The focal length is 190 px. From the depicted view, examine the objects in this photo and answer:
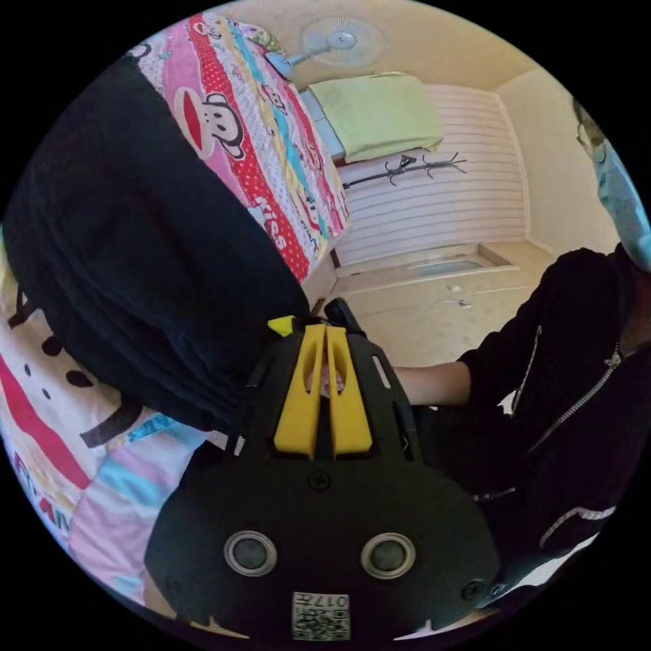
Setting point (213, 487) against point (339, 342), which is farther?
point (339, 342)

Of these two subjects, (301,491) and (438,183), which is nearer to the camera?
(301,491)

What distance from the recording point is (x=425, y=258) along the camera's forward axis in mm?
2517

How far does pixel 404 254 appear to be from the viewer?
2.548 m

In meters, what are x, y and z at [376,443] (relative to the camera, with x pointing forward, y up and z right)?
(0.062, -0.040, 0.018)

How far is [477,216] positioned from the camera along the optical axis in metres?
1.911

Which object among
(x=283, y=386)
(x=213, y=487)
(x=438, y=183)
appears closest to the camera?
(x=213, y=487)

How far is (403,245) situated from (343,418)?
115.22 inches

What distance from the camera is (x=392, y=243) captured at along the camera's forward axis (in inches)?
96.80

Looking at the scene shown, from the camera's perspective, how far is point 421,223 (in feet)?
7.131

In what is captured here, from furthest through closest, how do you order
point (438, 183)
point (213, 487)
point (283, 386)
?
point (438, 183), point (283, 386), point (213, 487)

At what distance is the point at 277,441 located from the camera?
62 millimetres

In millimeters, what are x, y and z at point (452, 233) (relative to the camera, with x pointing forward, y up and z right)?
(2188, 1429, 1796)

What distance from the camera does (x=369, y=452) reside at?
0.203 feet

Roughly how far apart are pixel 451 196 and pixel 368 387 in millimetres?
2974

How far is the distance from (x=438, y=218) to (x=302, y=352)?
9.658 ft

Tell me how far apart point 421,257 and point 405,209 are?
76.6cm

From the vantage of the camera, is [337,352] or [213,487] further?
[337,352]

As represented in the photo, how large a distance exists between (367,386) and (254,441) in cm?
5.3

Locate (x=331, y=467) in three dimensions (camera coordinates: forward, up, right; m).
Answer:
(0.049, -0.040, 0.001)

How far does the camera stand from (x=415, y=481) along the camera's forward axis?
4.4 cm

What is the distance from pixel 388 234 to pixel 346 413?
281.8 cm

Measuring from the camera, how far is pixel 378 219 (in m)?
2.238
